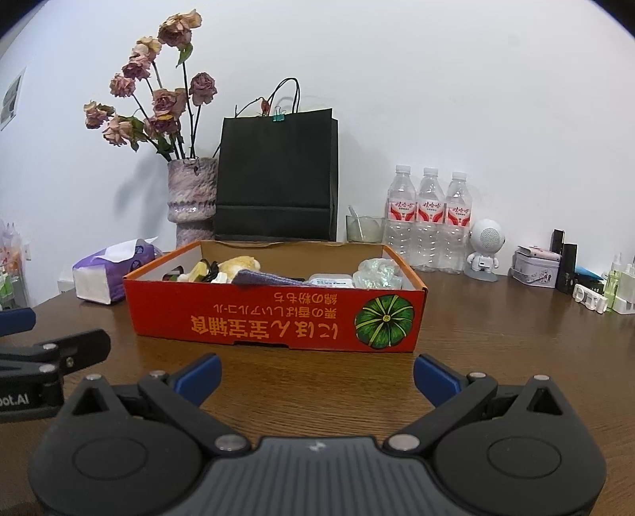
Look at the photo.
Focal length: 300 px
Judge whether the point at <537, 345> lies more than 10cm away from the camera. yes
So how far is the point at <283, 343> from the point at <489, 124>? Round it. Straight line: 66cm.
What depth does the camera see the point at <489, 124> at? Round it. Somewhere near 53cm.
